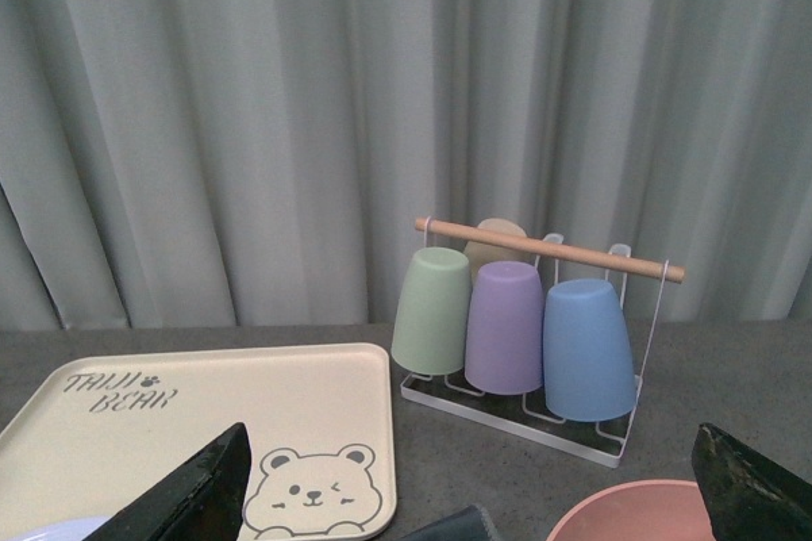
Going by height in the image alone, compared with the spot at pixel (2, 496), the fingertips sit higher.
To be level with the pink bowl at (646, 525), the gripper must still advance 163 millimetres.
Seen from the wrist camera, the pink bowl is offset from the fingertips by 144 millimetres right.
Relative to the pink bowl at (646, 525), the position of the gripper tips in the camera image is higher.
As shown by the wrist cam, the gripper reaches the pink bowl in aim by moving down.
